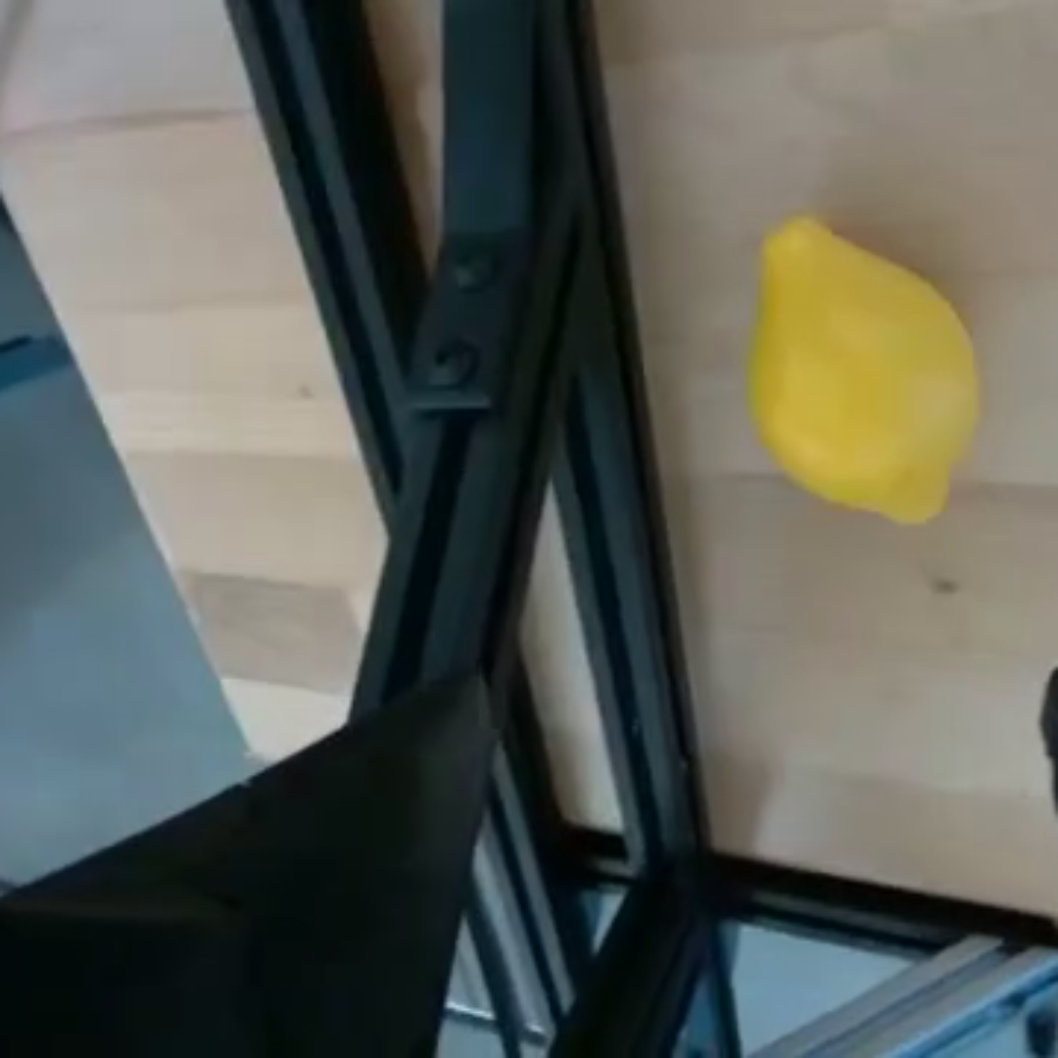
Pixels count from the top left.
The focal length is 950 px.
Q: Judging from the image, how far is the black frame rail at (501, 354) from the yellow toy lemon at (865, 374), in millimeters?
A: About 66 millimeters.
